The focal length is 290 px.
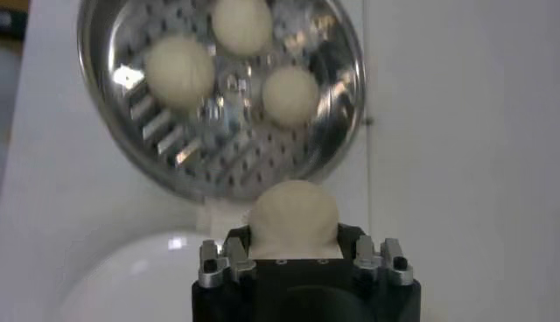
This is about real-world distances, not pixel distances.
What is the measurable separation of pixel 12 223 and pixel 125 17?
12.07 inches

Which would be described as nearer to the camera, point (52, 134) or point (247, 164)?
point (247, 164)

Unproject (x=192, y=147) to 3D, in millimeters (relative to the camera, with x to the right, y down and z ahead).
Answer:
(-103, -22, 331)

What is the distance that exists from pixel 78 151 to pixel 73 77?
112 millimetres

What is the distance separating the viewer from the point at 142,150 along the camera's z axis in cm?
30.5

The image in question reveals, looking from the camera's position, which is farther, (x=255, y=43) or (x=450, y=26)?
(x=450, y=26)

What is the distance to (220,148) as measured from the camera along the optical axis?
1.123 ft

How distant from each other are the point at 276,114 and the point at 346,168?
0.279 metres

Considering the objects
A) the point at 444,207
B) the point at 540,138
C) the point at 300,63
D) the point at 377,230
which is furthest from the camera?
the point at 540,138

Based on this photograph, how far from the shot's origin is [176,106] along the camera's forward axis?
12.47 inches

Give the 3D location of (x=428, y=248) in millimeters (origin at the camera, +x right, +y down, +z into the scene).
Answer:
(319, 180, 625)

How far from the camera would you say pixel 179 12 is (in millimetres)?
346

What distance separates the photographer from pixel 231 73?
0.356 metres

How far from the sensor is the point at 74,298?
14.65 inches

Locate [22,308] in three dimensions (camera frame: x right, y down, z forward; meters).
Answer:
(-0.334, 0.182, 0.368)

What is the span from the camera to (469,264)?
66.1 centimetres

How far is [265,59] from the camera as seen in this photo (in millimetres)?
369

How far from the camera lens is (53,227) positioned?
39.1cm

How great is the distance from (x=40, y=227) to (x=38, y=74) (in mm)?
215

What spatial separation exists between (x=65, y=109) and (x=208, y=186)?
0.267 m

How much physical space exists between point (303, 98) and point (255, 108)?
62 millimetres

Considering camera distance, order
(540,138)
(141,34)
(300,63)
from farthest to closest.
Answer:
(540,138) > (300,63) > (141,34)

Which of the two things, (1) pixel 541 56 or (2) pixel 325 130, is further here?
(1) pixel 541 56
